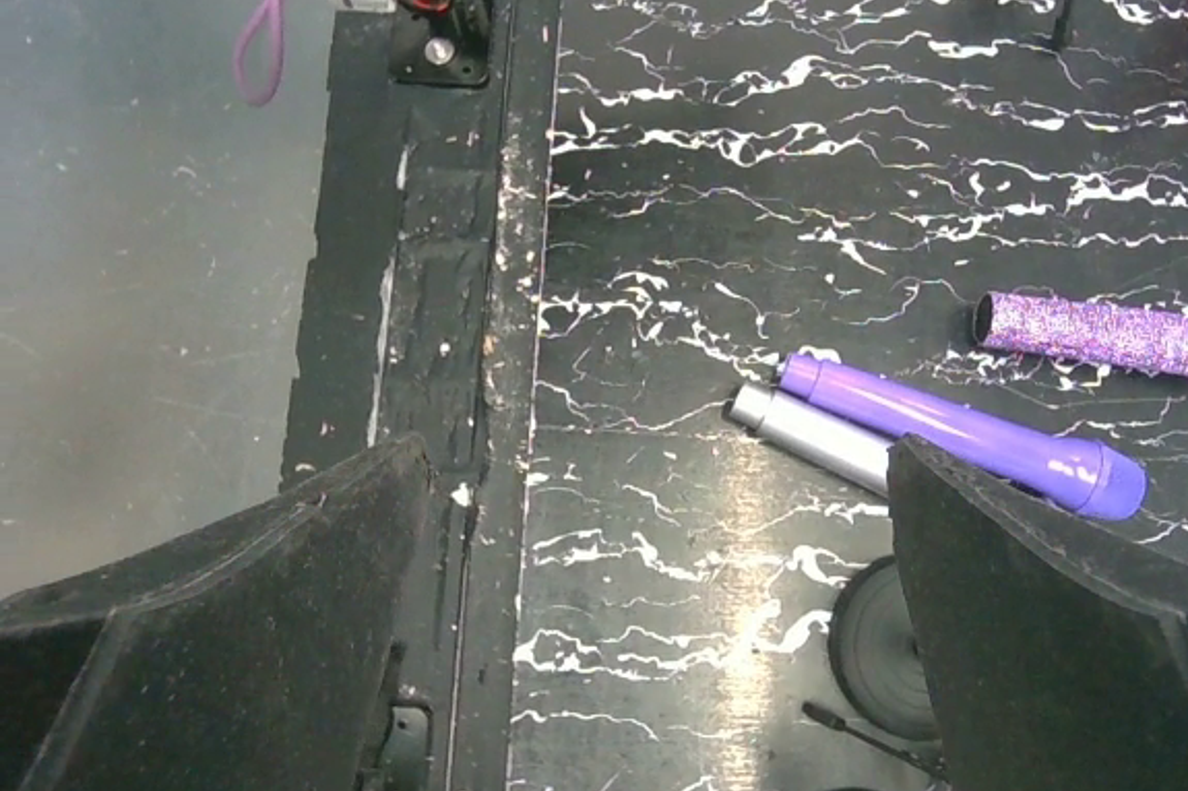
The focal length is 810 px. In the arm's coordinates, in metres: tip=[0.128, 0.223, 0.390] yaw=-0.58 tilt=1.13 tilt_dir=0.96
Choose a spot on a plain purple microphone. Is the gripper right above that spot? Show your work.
Plain purple microphone: at (1081, 473)
Going straight down, the gripper lands at: (614, 532)
Gap right in the picture ≈ 0.284 m
Gap up in the picture ≈ 0.034 m
Picture right, in the arm's axes = (cos(yaw), sin(yaw)) = (cos(-0.58), sin(-0.58)) = (0.836, -0.548)
Picture up, in the arm's axes = (-sin(yaw), cos(yaw)) = (0.548, 0.836)
Move = gap right · picture right + gap up · picture up = 0.284 · (0.836, -0.548) + 0.034 · (0.548, 0.836) = (0.256, -0.127) m
Goal = tip + move = (0.128, 0.223) + (0.256, -0.127) = (0.384, 0.096) m
Length of the move = √(0.256² + (-0.127)²) = 0.286 m
Lined up (within 0.02 m)? 0.286 ≥ 0.02, so no
